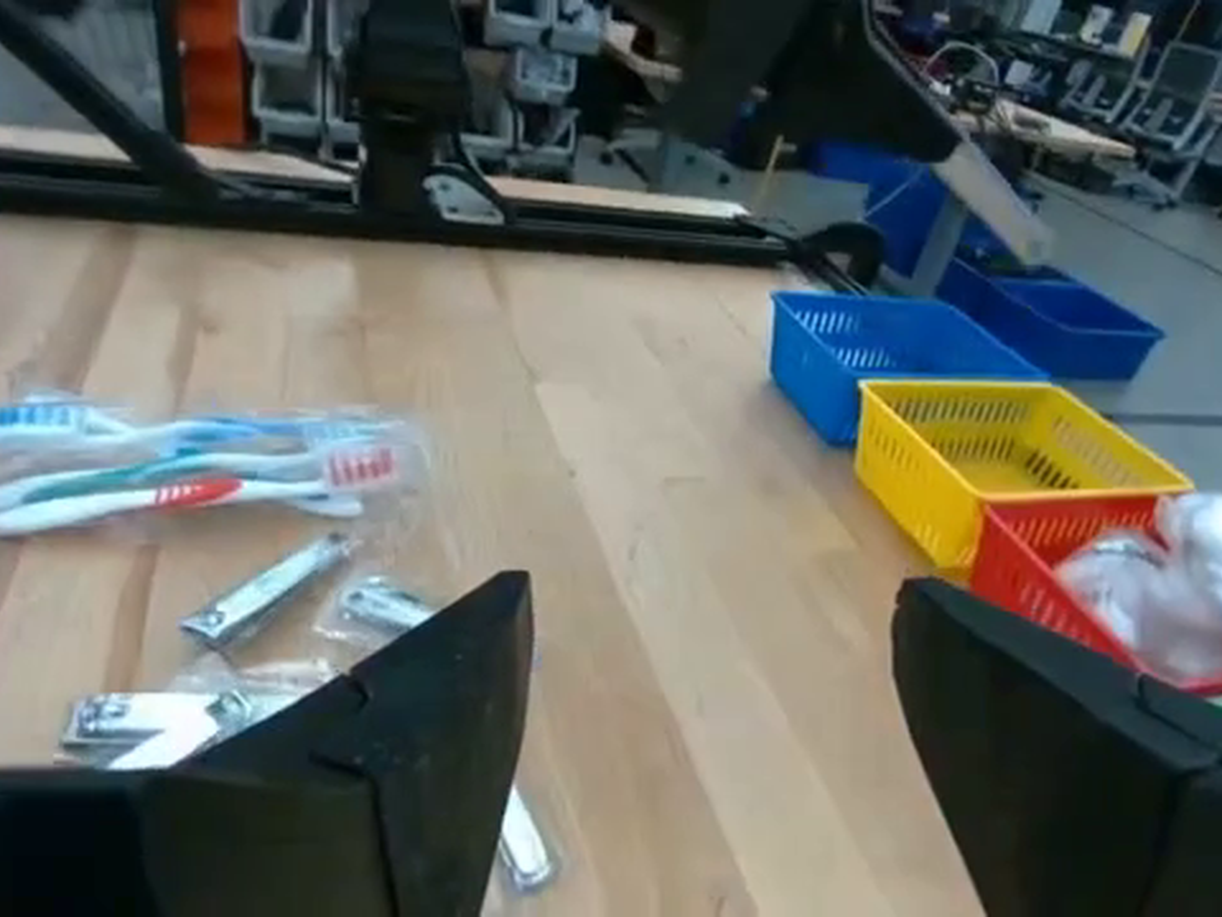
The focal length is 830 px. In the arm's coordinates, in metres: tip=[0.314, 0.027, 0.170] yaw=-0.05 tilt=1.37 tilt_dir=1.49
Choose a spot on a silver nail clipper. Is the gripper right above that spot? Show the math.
Silver nail clipper: at (235, 615)
Where the gripper would land: below the picture
Error right in the picture ≈ -0.132 m
Error up in the picture ≈ 0.138 m
Picture right, in the arm's axes = (cos(yaw), sin(yaw)) = (cos(-0.05), sin(-0.05)) = (0.999, -0.050)
Picture up, in the arm's axes = (-sin(yaw), cos(yaw)) = (0.050, 0.999)
Move = error right × picture right + error up × picture up = -0.132 × (0.999, -0.050) + 0.138 × (0.050, 0.999) = (-0.125, 0.144) m
New position = tip + move = (0.314, 0.027) + (-0.125, 0.144) = (0.189, 0.171) m
Distance to move = √((-0.125)² + 0.144²) = 0.191 m
Lined up (within 0.02 m)? 0.191 ≥ 0.02, so no
